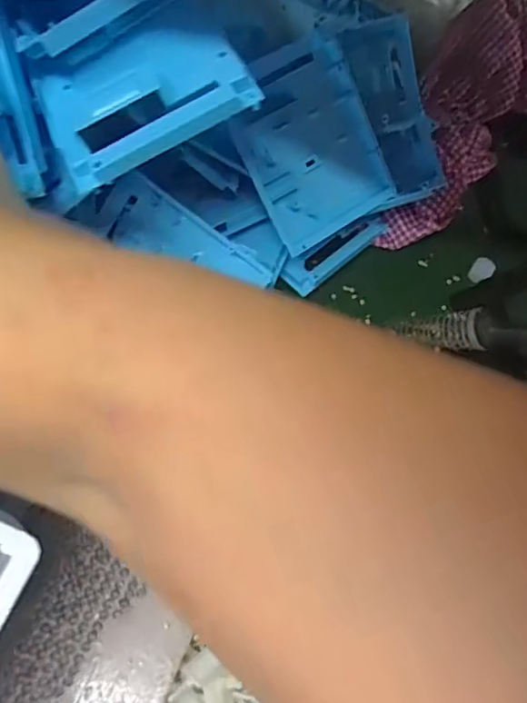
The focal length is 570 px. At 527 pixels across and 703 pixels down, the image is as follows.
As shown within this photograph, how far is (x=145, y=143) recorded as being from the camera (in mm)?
344

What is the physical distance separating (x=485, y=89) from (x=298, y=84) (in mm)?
291

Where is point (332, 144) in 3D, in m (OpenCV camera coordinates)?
(0.063, -0.189, 0.518)

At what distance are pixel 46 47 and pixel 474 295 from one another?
44.8 centimetres

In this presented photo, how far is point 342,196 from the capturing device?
1.722ft

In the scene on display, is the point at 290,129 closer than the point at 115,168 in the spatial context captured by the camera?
No

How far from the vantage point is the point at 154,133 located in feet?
1.122

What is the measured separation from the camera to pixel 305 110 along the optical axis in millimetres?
508

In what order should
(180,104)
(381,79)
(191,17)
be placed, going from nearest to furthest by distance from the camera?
(180,104) → (191,17) → (381,79)

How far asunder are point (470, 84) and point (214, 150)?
0.369m

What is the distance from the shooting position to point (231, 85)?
13.31 inches

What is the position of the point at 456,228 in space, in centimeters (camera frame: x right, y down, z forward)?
(21.2, -13.5, 61.9)

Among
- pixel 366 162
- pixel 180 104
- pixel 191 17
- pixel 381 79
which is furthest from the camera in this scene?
pixel 381 79

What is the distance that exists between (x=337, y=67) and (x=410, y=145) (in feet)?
0.361

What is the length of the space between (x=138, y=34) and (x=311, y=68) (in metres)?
0.191

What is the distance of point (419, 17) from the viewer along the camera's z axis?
67.5 centimetres

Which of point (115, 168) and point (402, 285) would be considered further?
point (402, 285)

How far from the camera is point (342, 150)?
52.1 centimetres

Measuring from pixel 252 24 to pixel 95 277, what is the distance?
18.29 inches

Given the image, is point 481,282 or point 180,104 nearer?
point 180,104

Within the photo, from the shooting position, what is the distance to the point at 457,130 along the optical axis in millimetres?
628

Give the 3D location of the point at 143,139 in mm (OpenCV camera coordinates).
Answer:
(-73, -128, 342)

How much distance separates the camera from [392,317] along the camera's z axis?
22.82 inches
